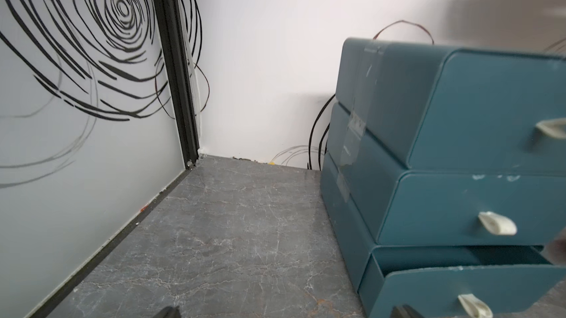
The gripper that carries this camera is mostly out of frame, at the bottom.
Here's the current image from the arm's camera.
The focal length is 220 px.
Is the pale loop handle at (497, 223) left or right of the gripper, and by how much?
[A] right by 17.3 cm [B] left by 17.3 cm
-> [A] right by 17.3 cm
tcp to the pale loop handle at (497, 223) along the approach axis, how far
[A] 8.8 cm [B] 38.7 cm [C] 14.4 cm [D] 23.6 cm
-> [A] 8.8 cm
